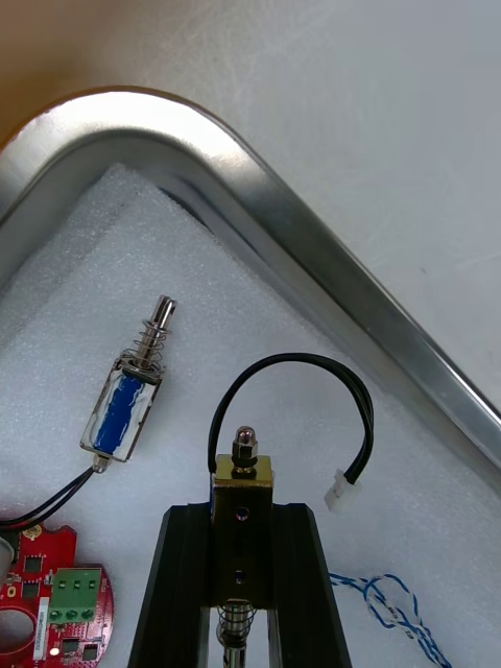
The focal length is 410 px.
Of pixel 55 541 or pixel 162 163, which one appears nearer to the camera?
pixel 162 163

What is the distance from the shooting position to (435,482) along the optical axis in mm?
159

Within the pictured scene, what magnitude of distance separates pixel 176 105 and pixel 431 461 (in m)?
0.150

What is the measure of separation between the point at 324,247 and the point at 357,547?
4.96 inches

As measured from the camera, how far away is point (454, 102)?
133 millimetres

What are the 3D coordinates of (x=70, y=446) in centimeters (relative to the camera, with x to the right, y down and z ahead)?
(-6.0, 4.3, 14.4)

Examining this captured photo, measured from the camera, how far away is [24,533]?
0.470ft

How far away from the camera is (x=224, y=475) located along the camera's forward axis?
9.8 cm

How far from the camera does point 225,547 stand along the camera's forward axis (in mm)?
93

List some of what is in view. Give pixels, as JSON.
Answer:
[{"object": "black cable", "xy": [293, 357]}]

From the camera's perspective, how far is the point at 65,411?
141 millimetres

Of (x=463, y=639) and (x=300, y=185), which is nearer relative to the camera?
(x=300, y=185)

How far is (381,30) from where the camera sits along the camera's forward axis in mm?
126

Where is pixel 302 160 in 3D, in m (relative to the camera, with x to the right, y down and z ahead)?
(0.020, -0.053, 0.133)

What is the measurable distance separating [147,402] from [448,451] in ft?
0.374

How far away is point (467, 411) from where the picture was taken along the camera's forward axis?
123 millimetres

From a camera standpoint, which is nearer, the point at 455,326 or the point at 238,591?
the point at 238,591

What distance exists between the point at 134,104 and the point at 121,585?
0.169m
